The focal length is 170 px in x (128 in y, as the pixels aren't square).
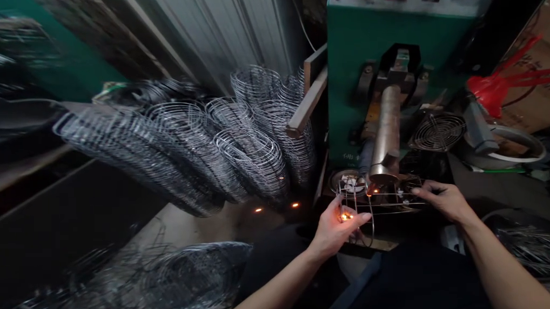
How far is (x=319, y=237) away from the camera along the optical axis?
0.879 ft

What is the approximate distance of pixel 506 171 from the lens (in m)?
0.456

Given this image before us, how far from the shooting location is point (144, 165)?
31.04 inches

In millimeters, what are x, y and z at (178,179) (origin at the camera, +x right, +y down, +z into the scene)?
(-385, 153, 932)

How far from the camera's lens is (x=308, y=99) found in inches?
16.42

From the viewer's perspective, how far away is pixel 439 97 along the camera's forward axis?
1.145 feet

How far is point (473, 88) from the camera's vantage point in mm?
316

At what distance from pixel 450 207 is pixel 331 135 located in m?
0.516

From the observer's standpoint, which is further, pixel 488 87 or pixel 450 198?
pixel 488 87

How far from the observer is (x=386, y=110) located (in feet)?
0.899

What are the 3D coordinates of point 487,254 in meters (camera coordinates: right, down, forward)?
(0.334, 0.219, 0.157)

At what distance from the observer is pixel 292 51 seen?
1007 millimetres

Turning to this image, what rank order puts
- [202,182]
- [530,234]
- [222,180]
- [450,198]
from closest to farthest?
[450,198] < [530,234] < [222,180] < [202,182]

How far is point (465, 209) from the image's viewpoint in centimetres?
19.9

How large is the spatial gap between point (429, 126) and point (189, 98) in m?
1.462

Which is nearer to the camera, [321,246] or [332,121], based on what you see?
[321,246]

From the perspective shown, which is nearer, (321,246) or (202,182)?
(321,246)

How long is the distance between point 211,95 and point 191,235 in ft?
4.094

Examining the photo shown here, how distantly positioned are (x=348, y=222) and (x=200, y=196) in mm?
945

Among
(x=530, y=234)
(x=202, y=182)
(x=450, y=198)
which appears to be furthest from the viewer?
(x=202, y=182)

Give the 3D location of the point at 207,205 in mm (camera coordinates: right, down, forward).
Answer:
(-345, 385, 1121)

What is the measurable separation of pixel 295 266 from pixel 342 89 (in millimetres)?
562

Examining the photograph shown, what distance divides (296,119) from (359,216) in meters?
0.289
